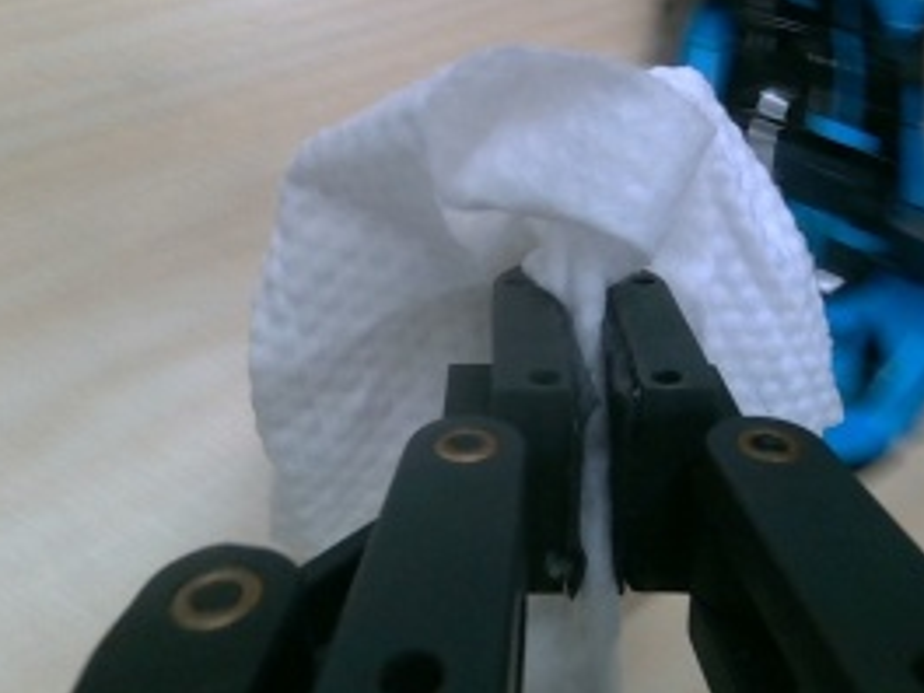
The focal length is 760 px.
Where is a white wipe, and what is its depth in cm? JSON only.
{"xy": [530, 208], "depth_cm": 8.9}
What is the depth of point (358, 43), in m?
0.17
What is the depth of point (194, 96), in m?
0.16
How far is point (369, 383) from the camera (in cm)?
9.5
